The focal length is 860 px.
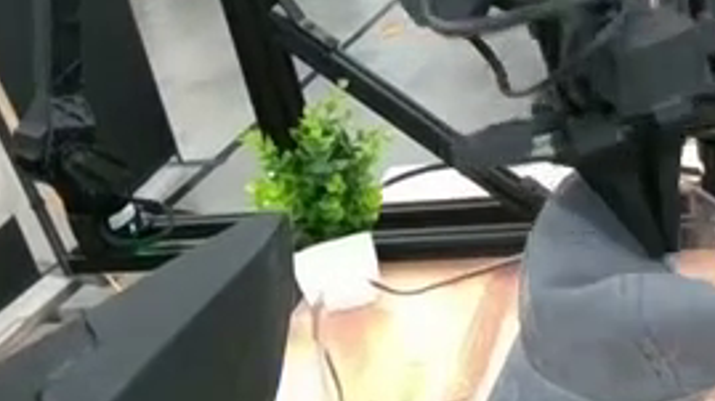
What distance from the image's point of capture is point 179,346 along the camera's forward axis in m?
0.074

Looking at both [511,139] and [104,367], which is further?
[511,139]

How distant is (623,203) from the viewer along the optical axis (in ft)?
1.498

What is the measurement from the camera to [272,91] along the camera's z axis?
720 millimetres

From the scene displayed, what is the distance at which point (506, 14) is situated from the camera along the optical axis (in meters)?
0.403

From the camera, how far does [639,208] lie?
45.4 centimetres

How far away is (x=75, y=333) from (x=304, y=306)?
671 mm

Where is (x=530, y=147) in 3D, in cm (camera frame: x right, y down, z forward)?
(8.9, -2.8, 43.3)

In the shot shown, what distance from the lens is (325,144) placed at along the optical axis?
2.192 ft

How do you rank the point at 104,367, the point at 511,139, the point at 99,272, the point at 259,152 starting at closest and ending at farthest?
the point at 104,367 < the point at 511,139 < the point at 259,152 < the point at 99,272

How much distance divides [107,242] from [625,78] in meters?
0.630

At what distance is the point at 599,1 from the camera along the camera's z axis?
0.419 metres

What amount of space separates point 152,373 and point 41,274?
3.314 meters

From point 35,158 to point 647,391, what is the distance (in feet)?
1.985

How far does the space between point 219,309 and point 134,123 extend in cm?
363.5

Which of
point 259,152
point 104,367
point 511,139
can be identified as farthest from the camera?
point 259,152

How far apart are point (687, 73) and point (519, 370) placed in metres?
0.189

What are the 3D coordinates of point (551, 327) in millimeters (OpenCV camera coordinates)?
(104, 67, 457)

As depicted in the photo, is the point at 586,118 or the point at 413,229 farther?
the point at 413,229

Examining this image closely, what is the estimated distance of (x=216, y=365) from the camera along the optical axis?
8.3 cm

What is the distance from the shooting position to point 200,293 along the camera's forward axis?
82mm

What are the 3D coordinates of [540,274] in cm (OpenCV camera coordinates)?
(10.0, 3.9, 46.3)
